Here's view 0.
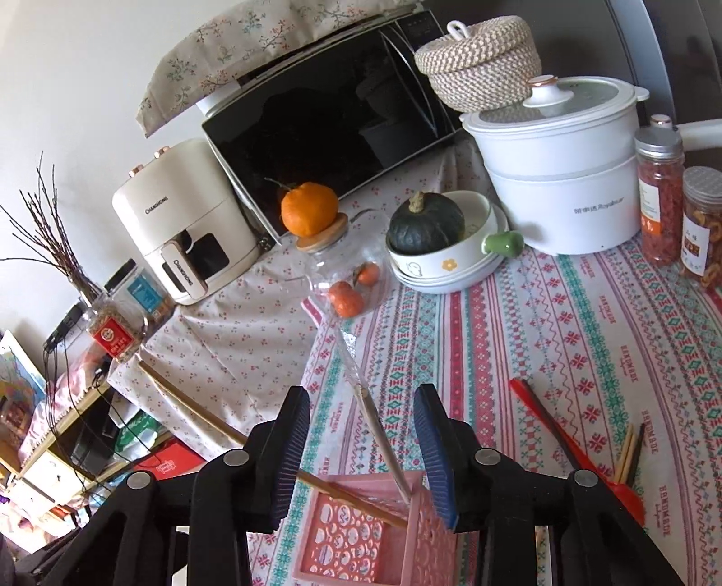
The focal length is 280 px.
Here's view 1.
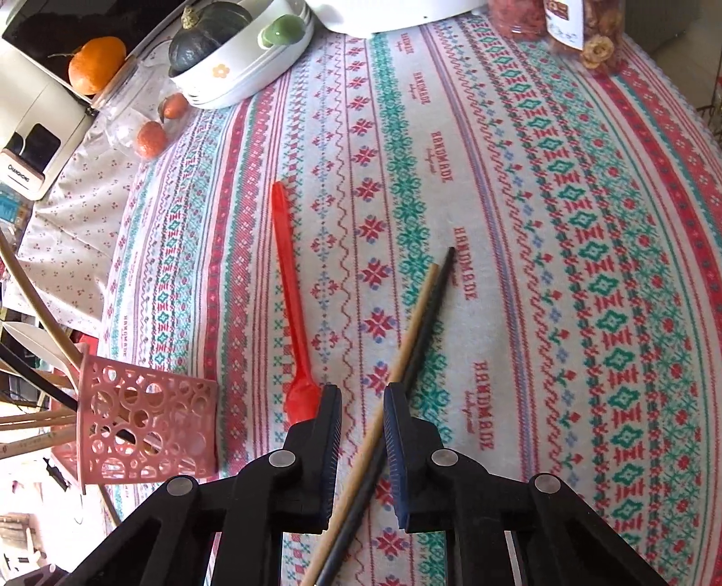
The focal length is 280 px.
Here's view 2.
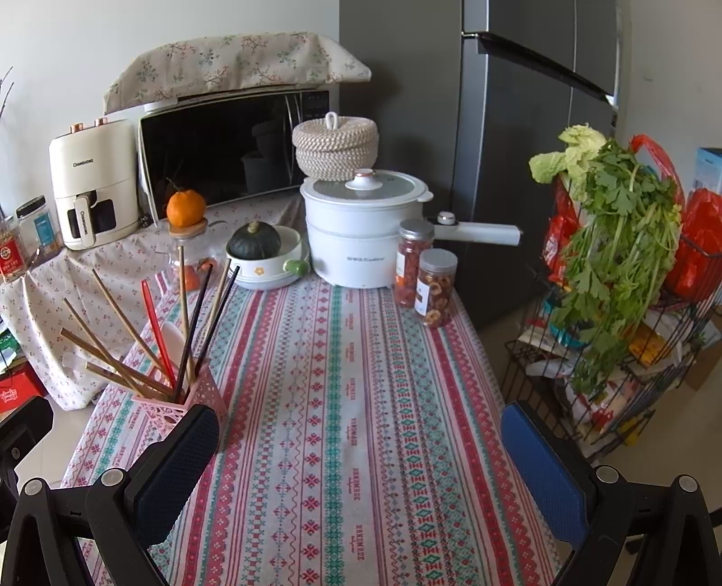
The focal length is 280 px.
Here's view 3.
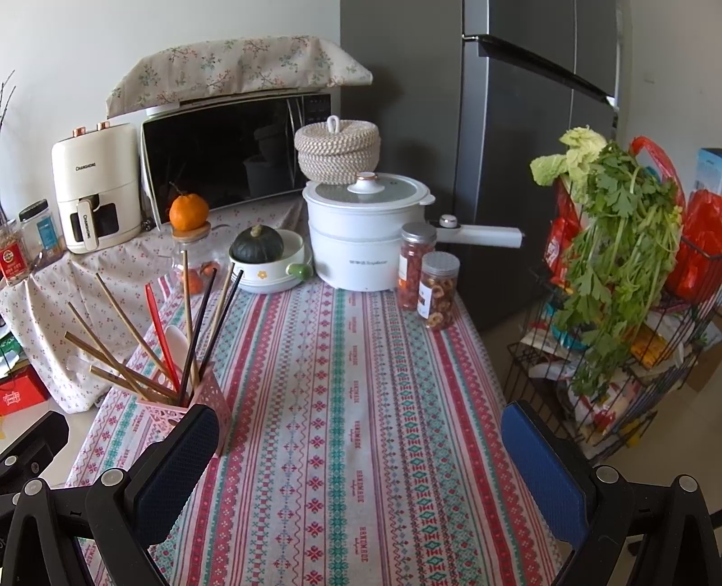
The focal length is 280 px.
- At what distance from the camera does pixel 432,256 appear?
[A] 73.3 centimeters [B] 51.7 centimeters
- B
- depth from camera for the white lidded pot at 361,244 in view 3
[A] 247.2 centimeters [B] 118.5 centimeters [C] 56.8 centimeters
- C
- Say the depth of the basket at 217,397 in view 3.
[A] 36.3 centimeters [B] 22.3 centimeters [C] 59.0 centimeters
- A
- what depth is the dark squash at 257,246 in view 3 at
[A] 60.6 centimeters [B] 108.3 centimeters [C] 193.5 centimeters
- A
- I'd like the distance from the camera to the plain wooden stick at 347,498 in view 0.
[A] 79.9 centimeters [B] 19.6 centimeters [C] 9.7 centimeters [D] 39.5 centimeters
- B
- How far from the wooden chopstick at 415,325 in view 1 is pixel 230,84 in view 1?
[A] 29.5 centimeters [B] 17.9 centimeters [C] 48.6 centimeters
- A
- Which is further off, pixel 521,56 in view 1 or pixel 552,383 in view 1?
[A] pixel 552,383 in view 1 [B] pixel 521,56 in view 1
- B
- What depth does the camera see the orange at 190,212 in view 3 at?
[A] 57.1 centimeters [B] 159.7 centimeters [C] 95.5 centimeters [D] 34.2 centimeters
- A
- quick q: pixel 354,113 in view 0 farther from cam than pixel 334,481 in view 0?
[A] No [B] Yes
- B
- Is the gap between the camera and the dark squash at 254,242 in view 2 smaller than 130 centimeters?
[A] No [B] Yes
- B
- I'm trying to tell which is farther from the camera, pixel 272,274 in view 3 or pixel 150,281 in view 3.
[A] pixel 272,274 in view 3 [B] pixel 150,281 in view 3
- B
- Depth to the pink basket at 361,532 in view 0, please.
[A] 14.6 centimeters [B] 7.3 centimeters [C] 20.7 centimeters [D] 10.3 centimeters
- C
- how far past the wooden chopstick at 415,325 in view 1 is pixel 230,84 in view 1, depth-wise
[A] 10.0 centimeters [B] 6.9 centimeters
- A
